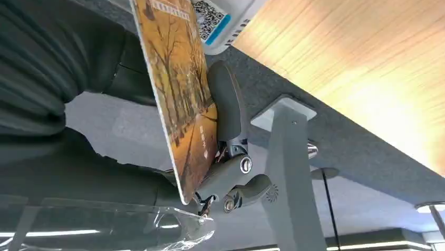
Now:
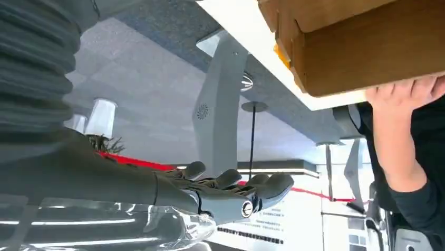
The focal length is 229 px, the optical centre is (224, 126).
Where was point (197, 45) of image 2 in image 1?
[252, 122]
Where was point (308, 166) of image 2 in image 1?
[411, 236]
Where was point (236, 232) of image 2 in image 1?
out of view
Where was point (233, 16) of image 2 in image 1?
[341, 87]
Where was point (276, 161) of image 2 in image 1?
[364, 234]
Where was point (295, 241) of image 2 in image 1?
out of view
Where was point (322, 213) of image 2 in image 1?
out of view
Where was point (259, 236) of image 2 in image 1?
out of view
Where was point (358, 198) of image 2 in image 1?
out of view
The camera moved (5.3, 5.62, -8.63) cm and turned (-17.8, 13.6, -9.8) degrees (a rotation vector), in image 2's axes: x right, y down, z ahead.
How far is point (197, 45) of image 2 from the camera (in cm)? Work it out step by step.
In image 1: (252, 122)
Lens distortion: small
Corrected for the turn = (252, 122) rotated by (17.8, -13.6, 9.8) degrees = (204, 49)
Parallax in x = 204 - 197 = 7 px, too small to triangulate
Depth ≈ 155.5 cm
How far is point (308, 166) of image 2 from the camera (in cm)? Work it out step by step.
In image 1: (411, 236)
Lens distortion: small
Corrected for the turn = (411, 236) rotated by (17.8, -13.6, 9.8) degrees = (311, 168)
Parallax in x = 311 - 308 = 3 px, too small to triangulate
Depth ≈ 496.7 cm
